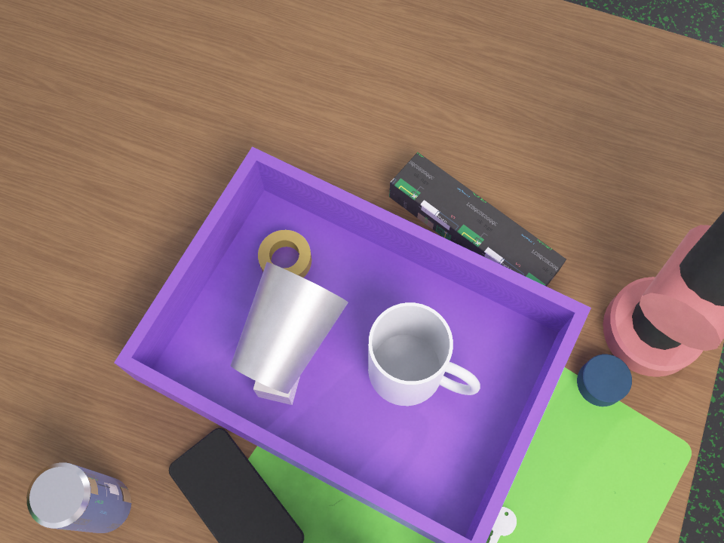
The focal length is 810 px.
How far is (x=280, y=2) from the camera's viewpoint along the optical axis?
996mm

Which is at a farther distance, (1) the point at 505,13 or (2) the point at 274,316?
(1) the point at 505,13

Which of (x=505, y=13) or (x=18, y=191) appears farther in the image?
(x=505, y=13)

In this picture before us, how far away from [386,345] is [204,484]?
0.23 metres

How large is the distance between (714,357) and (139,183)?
0.65 m

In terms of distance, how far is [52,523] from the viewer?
2.171 ft

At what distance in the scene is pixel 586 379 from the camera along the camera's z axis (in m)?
0.81

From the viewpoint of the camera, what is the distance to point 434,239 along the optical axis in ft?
2.65

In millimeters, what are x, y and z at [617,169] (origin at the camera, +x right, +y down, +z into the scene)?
(290, -116, 917)

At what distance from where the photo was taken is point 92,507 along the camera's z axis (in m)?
0.68

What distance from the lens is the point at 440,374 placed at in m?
0.74

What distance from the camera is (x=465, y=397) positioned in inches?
32.54

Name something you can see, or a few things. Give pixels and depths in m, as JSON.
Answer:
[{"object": "mug", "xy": [413, 356], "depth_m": 0.837}]

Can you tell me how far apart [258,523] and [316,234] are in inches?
12.12

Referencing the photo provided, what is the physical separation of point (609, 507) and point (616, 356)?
152 millimetres

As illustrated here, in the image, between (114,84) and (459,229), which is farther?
(114,84)

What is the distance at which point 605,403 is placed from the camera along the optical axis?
810 millimetres

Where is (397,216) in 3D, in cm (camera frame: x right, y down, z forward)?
(3.5, -5.5, 81.6)
